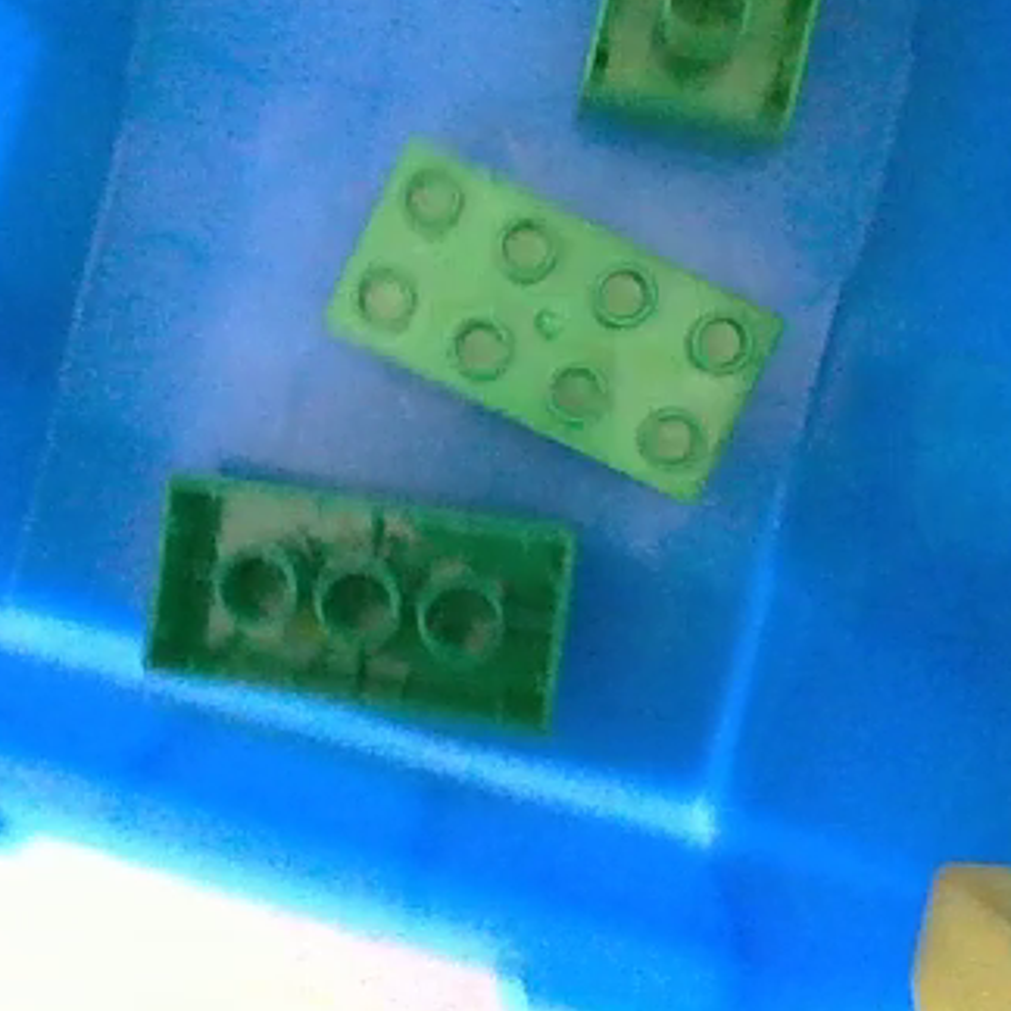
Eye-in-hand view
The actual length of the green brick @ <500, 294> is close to 6.4 cm.
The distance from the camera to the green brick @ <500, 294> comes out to 18.8 cm.
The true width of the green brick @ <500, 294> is 3.1 cm.
